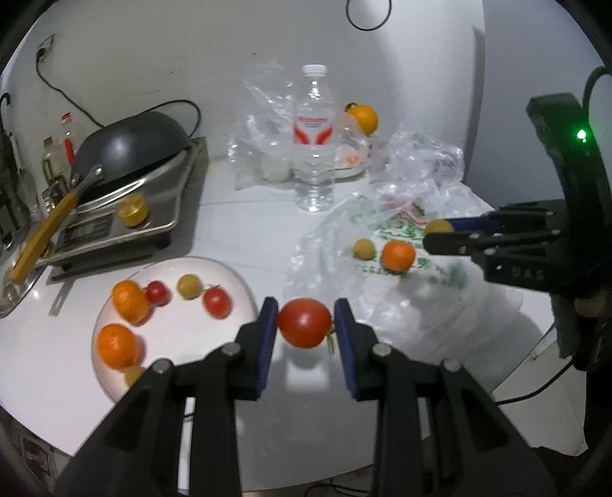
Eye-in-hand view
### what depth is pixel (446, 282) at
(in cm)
24.6 cm

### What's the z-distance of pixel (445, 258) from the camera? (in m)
0.281 m

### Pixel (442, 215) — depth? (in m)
0.322 m

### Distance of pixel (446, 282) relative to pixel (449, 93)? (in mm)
795 mm

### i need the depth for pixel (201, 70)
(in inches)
17.3 in

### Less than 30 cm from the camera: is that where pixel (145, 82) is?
No

